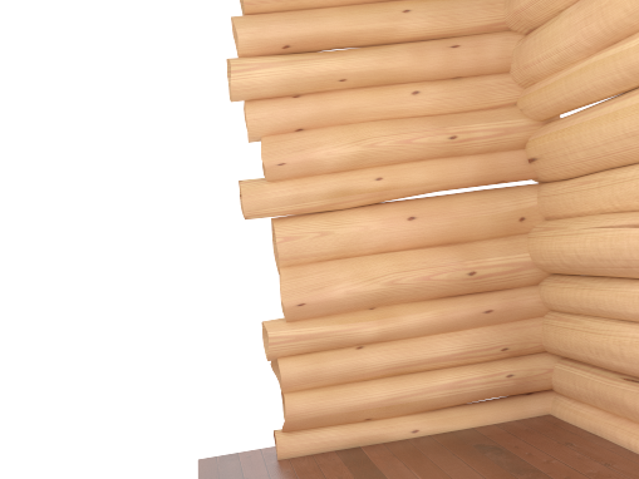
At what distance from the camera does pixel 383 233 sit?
9242mm

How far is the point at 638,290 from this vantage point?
7260mm

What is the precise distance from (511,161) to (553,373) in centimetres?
184

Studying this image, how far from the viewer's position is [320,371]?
915 cm

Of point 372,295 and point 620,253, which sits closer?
point 620,253

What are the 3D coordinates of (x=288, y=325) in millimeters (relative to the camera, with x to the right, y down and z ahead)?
(-252, 703, 9142)

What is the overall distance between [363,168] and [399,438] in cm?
226

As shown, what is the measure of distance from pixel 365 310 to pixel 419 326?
47cm

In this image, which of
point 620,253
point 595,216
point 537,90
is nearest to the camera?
point 620,253

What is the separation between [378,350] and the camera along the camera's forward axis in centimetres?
923

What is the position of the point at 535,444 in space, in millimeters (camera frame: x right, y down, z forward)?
(1614, 1536, 8220)

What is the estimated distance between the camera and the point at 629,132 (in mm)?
7113

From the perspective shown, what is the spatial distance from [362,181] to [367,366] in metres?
1.54

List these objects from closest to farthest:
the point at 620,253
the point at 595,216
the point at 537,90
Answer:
the point at 620,253 → the point at 595,216 → the point at 537,90

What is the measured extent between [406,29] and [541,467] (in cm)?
379

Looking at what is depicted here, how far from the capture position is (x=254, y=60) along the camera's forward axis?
905 centimetres

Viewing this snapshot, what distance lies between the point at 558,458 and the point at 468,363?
1.82 m

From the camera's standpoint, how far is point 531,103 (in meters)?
9.02

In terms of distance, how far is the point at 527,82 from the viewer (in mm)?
9130

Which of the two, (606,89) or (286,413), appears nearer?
(606,89)

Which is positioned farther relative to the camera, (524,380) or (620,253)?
(524,380)

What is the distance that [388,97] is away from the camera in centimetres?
922

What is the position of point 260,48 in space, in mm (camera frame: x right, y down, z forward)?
(-472, -1550, 9091)
